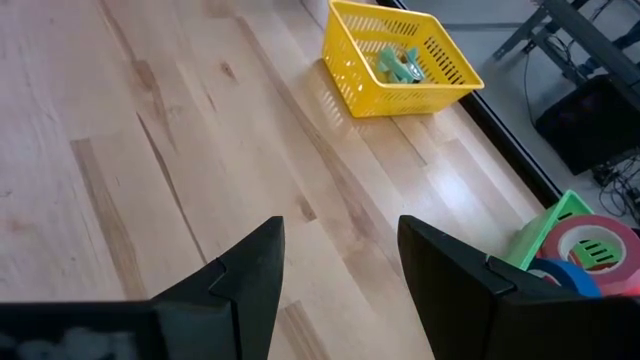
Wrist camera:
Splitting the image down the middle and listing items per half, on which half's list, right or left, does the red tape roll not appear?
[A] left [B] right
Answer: A
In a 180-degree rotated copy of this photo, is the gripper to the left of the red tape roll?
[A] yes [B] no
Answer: B
